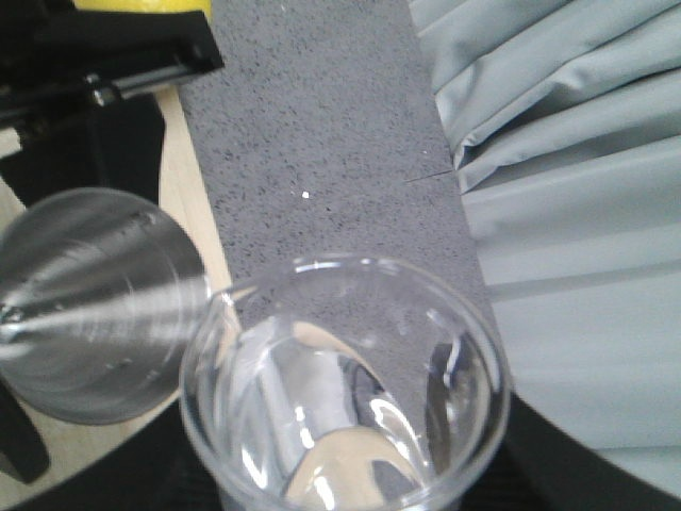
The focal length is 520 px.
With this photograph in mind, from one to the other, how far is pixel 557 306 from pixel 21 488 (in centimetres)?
49.4

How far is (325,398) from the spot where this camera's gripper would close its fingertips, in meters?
0.007

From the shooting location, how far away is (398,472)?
117 millimetres

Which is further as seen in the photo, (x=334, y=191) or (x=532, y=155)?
(x=532, y=155)

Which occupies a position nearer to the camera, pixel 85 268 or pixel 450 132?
pixel 85 268

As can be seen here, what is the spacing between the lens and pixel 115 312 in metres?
0.12

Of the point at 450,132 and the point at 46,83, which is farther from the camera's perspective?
the point at 450,132

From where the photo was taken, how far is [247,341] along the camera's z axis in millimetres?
109

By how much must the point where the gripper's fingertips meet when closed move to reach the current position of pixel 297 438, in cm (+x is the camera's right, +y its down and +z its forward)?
(-1.1, 1.2, 0.2)

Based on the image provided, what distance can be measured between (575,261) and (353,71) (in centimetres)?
28.7

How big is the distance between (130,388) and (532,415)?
3.20 inches

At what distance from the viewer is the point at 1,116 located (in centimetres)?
12.1

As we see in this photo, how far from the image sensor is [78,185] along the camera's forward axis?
124 mm

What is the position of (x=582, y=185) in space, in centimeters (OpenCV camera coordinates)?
(21.4, -5.3, 47.3)

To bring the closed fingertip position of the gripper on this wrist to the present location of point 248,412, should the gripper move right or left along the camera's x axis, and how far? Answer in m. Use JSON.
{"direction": "left", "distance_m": 0.021}

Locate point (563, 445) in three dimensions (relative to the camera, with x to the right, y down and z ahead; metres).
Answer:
(0.032, 0.029, 0.076)

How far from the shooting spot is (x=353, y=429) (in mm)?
121

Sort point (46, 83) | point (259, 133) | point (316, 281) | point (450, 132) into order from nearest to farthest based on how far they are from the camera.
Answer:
point (46, 83) < point (316, 281) < point (259, 133) < point (450, 132)

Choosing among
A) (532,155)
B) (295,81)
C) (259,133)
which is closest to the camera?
(259,133)

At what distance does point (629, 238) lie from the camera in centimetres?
49.4

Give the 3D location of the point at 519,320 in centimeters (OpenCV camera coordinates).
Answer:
(19.3, 8.4, 57.5)

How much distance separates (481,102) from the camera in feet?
1.70

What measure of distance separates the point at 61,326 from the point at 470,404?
9.2 cm

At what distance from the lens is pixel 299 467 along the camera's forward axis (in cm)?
11.7

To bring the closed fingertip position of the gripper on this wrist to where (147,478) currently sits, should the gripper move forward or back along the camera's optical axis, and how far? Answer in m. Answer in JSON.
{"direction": "back", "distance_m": 0.050}

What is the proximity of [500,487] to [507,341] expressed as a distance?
1.763 feet

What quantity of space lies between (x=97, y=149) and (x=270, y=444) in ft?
0.25
